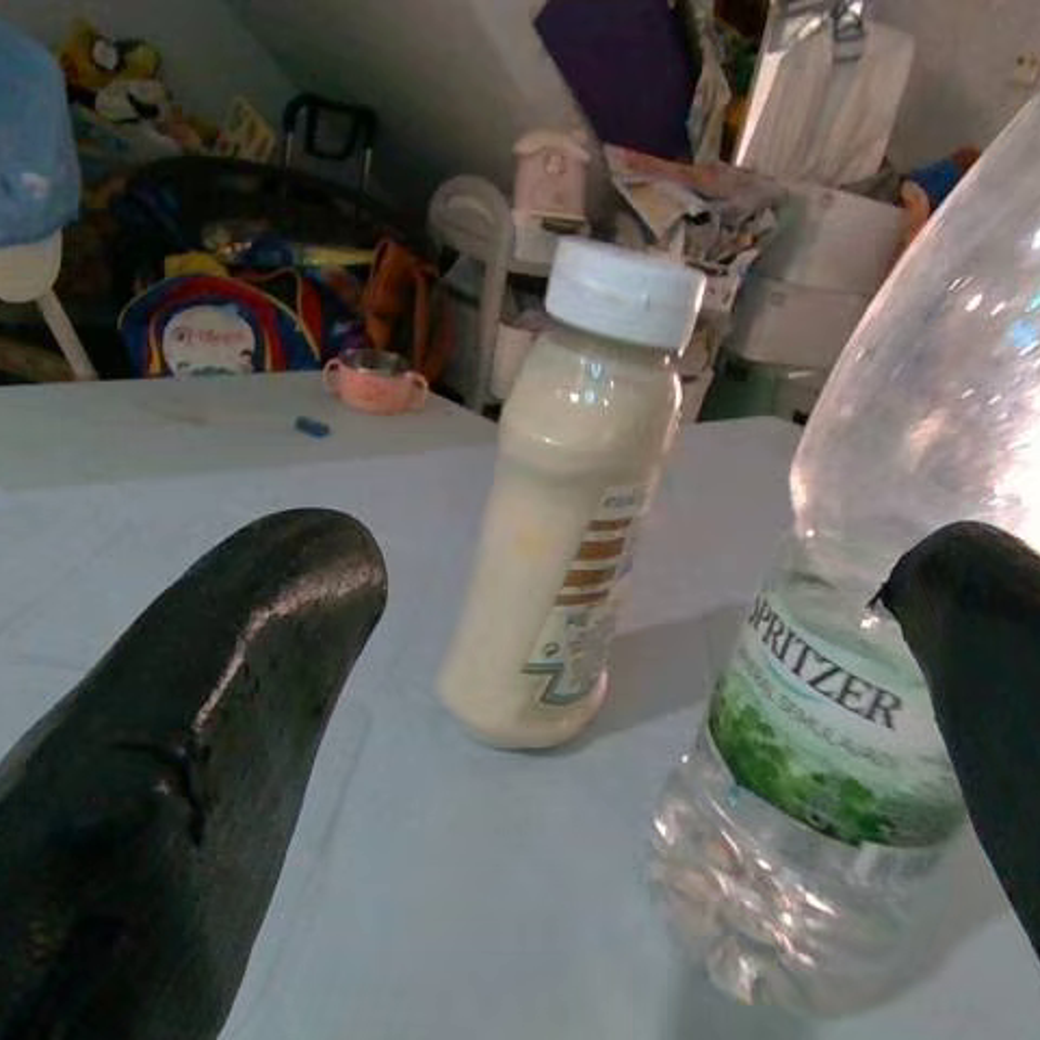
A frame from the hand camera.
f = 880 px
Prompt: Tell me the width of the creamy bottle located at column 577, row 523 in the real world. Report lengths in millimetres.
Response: 39 mm.

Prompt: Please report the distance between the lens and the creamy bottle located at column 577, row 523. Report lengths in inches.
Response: 8.6 in.

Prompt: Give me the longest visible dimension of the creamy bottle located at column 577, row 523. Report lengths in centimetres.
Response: 13.5 cm.

